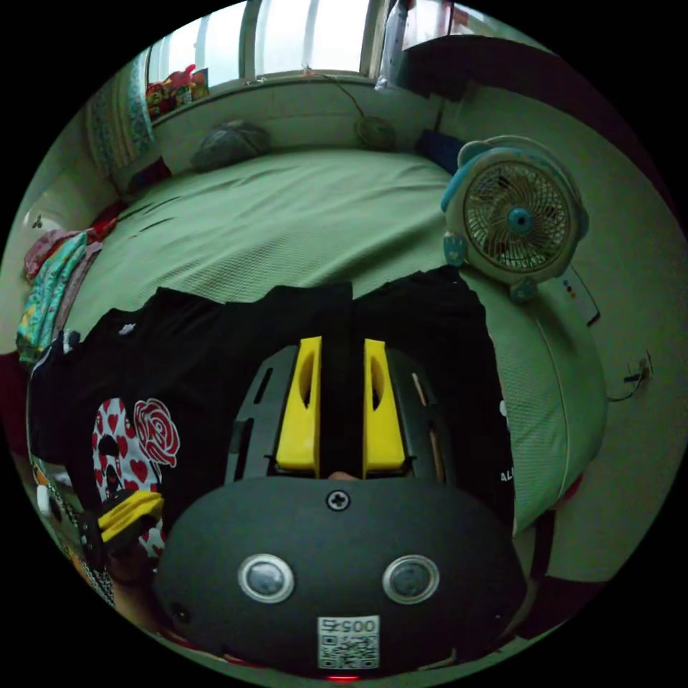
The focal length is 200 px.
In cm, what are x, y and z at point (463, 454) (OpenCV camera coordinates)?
(11.1, 9.9, 15.6)

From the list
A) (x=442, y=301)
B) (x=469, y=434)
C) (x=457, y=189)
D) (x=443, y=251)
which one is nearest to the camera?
(x=469, y=434)

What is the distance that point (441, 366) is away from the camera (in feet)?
0.588

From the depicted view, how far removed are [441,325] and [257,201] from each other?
0.592 m

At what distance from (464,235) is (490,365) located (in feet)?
0.944

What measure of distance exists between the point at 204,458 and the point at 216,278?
29.8 centimetres

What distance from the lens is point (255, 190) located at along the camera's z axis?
487 millimetres

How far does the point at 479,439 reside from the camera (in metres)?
0.163

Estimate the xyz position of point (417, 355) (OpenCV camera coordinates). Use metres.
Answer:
(0.067, 0.005, 0.181)

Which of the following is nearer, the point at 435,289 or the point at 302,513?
the point at 302,513

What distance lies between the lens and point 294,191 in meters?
0.475

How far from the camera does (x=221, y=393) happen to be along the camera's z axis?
21.9cm

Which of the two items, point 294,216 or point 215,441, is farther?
point 294,216

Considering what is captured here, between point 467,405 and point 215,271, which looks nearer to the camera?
point 467,405

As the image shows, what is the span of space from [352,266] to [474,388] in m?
0.246

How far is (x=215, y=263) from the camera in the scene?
31.9cm

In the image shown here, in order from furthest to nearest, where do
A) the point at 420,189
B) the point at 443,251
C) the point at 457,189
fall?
1. the point at 420,189
2. the point at 443,251
3. the point at 457,189

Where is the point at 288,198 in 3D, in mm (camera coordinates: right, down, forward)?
(-163, -422, 453)

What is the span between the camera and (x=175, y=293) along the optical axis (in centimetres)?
27.9

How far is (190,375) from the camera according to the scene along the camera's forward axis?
21.9 cm

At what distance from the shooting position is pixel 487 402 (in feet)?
0.575

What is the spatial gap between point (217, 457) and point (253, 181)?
83.1cm

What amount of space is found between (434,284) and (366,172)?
67.4cm
